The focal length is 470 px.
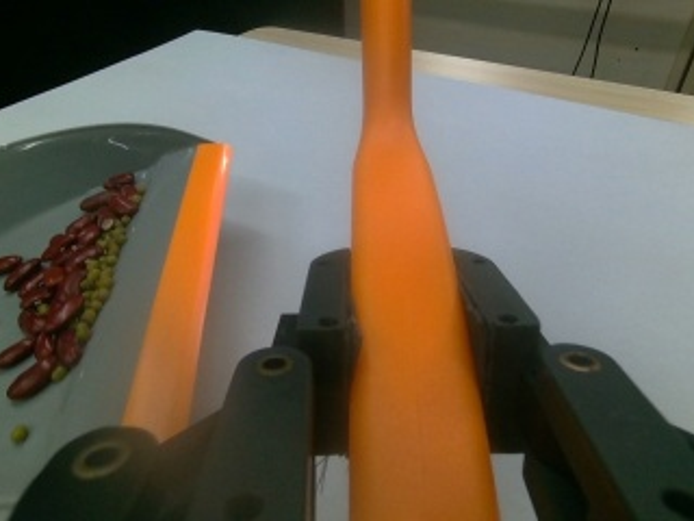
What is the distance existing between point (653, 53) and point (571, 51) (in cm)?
19.6

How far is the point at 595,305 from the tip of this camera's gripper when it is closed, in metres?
0.132

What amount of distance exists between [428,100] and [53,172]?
0.257 m

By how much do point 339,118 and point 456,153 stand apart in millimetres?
98

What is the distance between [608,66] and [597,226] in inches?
49.90

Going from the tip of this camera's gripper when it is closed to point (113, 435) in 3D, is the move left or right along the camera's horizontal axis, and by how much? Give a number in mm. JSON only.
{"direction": "left", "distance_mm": 41}

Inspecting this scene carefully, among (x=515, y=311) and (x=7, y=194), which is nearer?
(x=515, y=311)

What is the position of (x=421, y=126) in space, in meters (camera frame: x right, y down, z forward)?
(0.053, -0.095, 0.333)

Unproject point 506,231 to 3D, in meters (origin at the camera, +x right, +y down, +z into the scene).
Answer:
(0.083, -0.015, 0.242)

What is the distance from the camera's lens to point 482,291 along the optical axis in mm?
87

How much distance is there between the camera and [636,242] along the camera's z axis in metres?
0.228

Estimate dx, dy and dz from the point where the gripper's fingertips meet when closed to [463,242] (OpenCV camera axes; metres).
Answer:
(0.048, -0.016, 0.126)

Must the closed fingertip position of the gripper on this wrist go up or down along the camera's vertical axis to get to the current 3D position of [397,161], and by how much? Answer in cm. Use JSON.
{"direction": "up", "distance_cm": 3.6}

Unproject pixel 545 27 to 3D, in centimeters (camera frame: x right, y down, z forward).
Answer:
(53.7, -63.1, 125.6)

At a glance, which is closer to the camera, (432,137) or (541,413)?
(541,413)

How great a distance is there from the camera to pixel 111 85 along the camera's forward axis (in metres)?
0.441

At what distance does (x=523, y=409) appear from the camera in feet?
0.252

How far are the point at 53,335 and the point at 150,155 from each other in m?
0.113

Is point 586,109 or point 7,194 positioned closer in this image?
point 7,194

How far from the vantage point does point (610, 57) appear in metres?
1.229

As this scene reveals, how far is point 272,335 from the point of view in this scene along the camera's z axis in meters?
0.204

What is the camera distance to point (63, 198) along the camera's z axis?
0.246m

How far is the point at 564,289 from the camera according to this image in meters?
0.209

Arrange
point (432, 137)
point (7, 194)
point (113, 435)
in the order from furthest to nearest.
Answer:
point (432, 137)
point (7, 194)
point (113, 435)

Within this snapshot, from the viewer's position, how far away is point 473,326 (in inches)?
3.20

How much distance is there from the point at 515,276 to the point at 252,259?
0.129 m

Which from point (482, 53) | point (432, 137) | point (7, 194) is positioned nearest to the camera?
point (7, 194)
